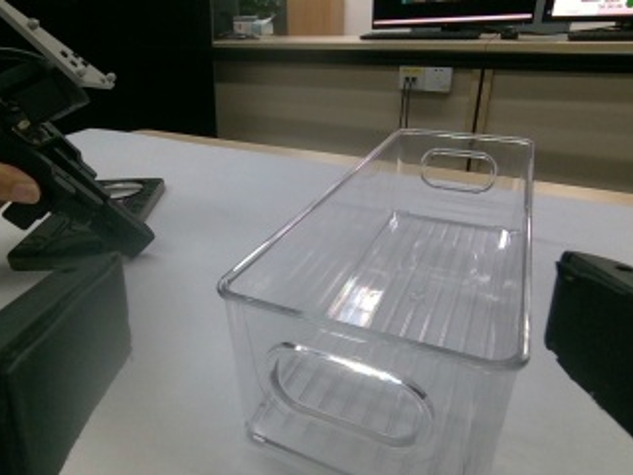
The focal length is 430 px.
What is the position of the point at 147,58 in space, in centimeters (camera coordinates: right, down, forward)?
(-58.9, -62.3, 146.2)

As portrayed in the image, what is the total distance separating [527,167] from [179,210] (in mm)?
284

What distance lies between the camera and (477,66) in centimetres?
103.4

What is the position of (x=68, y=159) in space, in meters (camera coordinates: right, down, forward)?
(-0.176, -0.055, 0.295)

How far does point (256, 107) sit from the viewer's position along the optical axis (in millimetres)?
1764

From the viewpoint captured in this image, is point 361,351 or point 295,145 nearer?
point 361,351

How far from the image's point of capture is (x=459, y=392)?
12.3 centimetres

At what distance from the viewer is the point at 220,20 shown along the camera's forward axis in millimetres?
2056

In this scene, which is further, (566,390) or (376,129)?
(376,129)

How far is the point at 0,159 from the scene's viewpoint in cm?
24.7

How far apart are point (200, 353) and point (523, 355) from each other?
6.34 inches

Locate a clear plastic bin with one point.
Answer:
[394, 287]

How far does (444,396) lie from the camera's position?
0.412ft

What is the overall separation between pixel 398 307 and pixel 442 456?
12.5 cm

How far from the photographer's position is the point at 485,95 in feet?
4.605

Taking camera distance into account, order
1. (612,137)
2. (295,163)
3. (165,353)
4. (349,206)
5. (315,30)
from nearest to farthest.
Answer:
(165,353)
(349,206)
(295,163)
(612,137)
(315,30)

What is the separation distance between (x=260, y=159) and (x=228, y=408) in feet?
1.216

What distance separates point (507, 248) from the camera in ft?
1.043
